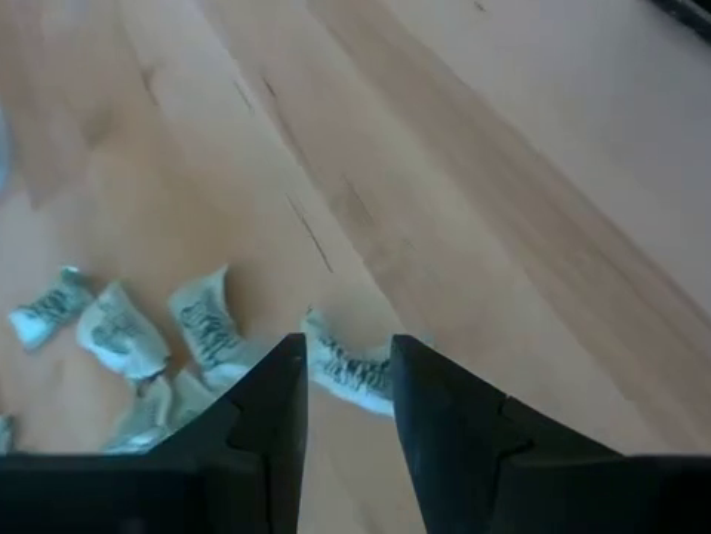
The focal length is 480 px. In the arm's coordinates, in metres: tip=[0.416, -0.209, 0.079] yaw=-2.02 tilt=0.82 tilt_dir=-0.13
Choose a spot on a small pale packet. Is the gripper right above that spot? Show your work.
Small pale packet: pixel (119, 334)
Where the gripper would land: (395, 398)
Gap right in the image ≈ -0.109 m
Gap up in the image ≈ 0.028 m
Image right, in the arm's axes = (cos(yaw), sin(yaw)) = (cos(-2.02), sin(-2.02)) = (-0.434, -0.901)
Image up, in the arm's axes = (-sin(yaw), cos(yaw)) = (0.901, -0.434)
Move = gap right * image right + gap up * image up = -0.109 * (-0.434, -0.901) + 0.028 * (0.901, -0.434) = (0.073, 0.086) m
Target = tip + move = (0.416, -0.209) + (0.073, 0.086) = (0.489, -0.123) m
Distance to move = sqrt(0.073^2 + 0.086^2) = 0.113 m
Lined up (within 0.02 m)? 0.113 >= 0.02, so no
